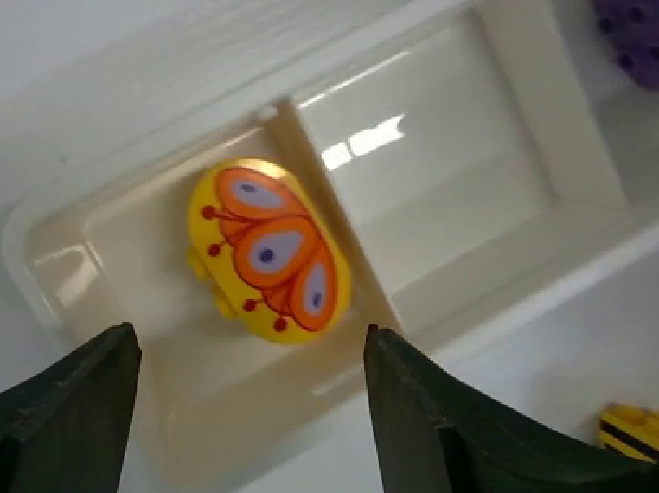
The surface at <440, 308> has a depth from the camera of 22 centimetres.
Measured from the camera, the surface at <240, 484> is 18 centimetres away.
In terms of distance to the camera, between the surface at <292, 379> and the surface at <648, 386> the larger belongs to the surface at <648, 386>.
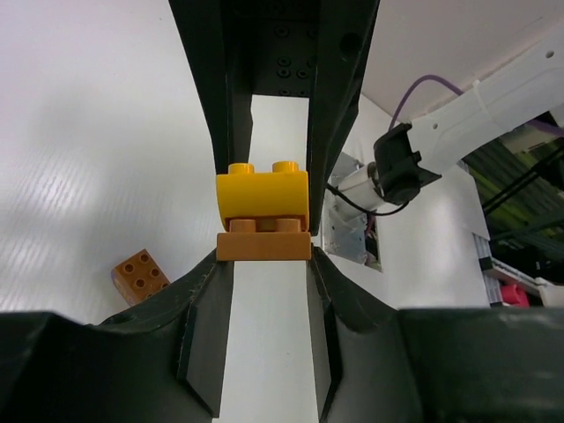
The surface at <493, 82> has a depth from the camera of 35 centimetres.
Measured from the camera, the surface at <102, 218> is 32 centimetres away.
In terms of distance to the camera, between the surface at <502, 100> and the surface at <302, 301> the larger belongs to the surface at <302, 301>.
